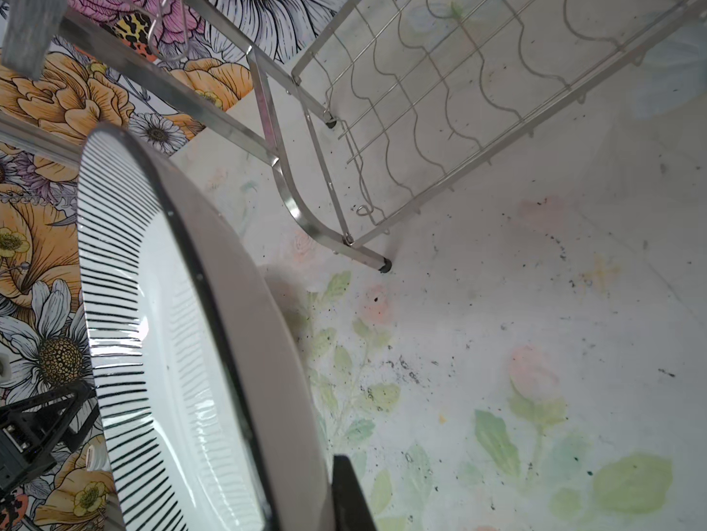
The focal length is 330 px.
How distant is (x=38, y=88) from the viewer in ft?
1.91

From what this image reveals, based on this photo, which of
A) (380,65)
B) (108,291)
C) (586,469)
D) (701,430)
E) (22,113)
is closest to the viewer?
(108,291)

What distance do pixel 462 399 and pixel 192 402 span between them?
0.797ft

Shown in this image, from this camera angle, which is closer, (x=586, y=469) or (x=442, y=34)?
(x=586, y=469)

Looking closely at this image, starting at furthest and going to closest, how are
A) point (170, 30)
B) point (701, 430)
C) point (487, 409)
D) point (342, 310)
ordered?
point (170, 30)
point (342, 310)
point (487, 409)
point (701, 430)

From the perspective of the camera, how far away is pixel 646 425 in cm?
24.4

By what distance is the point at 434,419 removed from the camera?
319 mm

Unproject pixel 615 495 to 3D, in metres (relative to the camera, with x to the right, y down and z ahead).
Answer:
(0.185, 0.153, 0.243)

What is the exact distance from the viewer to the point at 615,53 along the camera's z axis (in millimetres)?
310

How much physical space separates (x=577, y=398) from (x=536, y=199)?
0.16 meters

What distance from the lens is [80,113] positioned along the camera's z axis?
645 millimetres

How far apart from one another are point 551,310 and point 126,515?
325 mm

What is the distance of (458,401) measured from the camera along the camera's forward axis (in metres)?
0.31

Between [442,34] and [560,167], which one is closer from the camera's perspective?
[560,167]

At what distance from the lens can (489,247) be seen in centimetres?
32.8

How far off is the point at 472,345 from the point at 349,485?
0.27m

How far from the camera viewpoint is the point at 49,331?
2.050 feet

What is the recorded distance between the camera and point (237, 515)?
14.0cm

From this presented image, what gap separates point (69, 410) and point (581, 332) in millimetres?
489

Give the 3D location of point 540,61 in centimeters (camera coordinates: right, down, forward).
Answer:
(17.3, -17.8, 34.2)

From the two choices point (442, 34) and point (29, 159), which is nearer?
point (442, 34)

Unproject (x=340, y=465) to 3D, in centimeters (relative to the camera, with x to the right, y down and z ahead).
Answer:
(-0.4, 4.9, 8.2)

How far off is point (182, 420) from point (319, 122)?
1.439 ft
